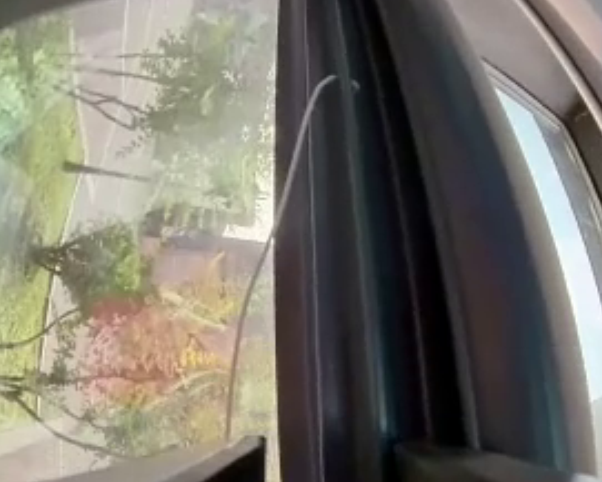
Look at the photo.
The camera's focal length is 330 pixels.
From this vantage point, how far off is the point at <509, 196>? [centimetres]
11.9 centimetres
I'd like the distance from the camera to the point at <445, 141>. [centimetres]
12.2 centimetres
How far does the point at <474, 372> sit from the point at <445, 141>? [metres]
0.085 metres
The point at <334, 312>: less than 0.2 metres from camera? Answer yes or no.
Yes
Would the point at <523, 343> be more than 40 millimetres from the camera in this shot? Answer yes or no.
Yes
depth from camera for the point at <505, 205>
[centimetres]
11.9 centimetres
